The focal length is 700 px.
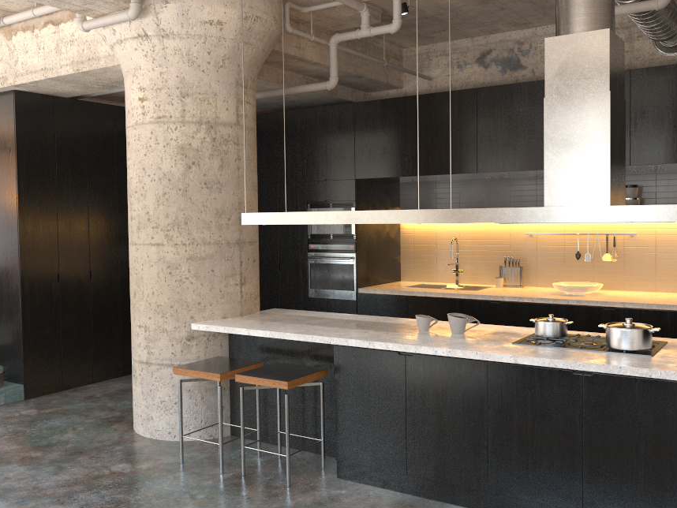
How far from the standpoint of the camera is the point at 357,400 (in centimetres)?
457

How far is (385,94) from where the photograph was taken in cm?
866

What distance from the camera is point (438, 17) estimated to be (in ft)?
23.5

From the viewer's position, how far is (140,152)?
5576mm

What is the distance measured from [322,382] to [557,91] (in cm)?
245

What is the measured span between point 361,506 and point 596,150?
251cm

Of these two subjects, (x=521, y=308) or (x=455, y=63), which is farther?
(x=455, y=63)

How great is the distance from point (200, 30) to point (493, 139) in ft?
9.97

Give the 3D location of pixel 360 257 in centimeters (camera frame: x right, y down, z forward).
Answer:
(25, 4, 788)

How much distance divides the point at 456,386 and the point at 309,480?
4.12 feet

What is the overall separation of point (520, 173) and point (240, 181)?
2956 mm

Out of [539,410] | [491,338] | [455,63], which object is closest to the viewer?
[539,410]

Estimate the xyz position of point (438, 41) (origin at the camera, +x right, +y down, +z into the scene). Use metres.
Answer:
(1.17, -2.49, 8.14)

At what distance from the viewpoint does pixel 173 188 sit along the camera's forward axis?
18.0 ft

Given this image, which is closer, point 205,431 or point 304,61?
point 205,431

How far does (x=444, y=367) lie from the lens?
4.21 meters

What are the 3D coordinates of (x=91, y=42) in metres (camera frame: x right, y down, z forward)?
(-2.08, -1.78, 5.91)

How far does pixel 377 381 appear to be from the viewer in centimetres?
448

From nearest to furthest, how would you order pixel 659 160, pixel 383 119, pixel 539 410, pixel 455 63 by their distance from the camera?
1. pixel 539 410
2. pixel 659 160
3. pixel 383 119
4. pixel 455 63

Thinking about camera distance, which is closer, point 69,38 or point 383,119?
point 69,38

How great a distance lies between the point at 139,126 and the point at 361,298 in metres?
3.25

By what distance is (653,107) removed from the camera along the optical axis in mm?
5989

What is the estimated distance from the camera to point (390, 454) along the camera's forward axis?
4.45 m
